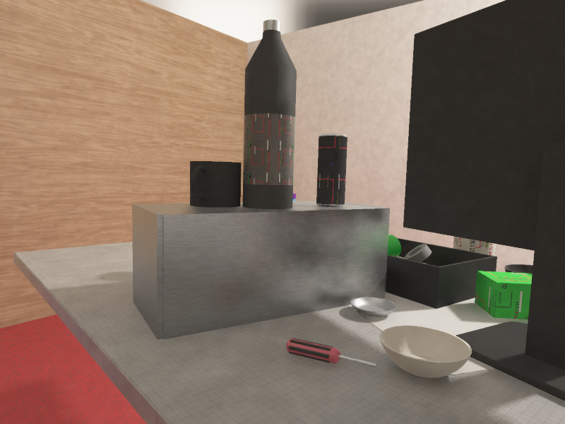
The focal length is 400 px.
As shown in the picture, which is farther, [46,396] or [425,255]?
[46,396]

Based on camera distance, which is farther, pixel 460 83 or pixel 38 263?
pixel 38 263

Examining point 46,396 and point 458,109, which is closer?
point 458,109

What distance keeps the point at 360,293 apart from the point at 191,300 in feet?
1.045

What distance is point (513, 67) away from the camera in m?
0.546

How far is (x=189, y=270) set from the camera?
562 millimetres

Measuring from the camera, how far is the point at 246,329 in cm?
59.8

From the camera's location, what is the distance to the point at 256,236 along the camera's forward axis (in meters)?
0.611

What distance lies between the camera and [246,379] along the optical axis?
0.454m

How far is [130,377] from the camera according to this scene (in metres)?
0.453

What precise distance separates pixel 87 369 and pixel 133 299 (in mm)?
1837

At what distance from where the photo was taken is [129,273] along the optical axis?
0.900 m

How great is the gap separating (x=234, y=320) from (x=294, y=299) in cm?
10.9

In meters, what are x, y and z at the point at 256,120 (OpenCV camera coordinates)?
(-0.042, -0.149, 0.651)

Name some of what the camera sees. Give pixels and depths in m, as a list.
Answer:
- bowl [425, 349]: 0.522 m
- mug [215, 184]: 0.660 m
- can [331, 169]: 0.724 m

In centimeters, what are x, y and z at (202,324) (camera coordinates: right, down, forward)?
(-11.6, 16.3, 58.0)

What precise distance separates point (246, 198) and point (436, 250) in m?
0.501

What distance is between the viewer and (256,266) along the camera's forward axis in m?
0.616
